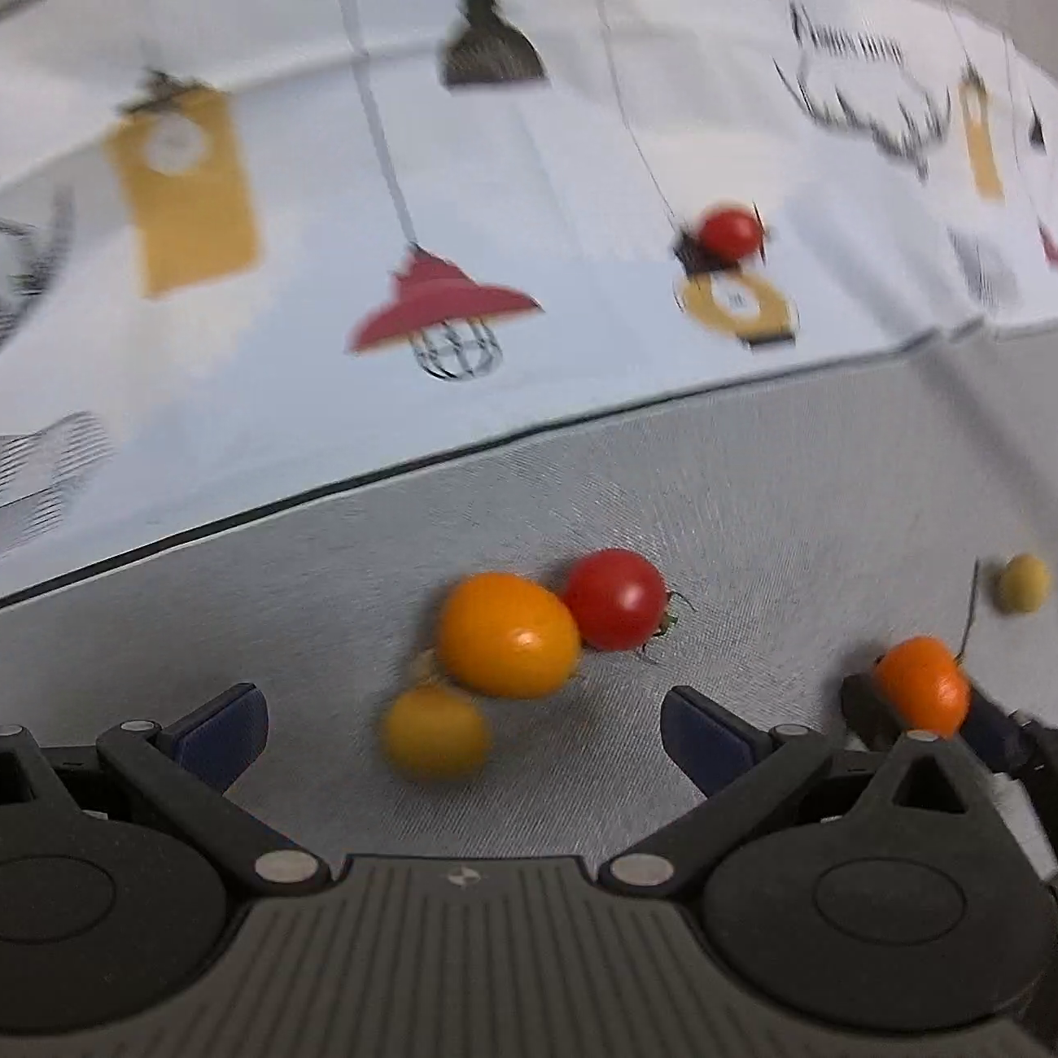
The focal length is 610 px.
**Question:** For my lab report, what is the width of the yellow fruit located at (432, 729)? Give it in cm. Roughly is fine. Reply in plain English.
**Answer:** Measured across, the yellow fruit located at (432, 729) comes to 3 centimeters.

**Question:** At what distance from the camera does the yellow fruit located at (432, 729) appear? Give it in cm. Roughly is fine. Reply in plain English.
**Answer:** The distance between the lens and the yellow fruit located at (432, 729) is 16 centimeters.

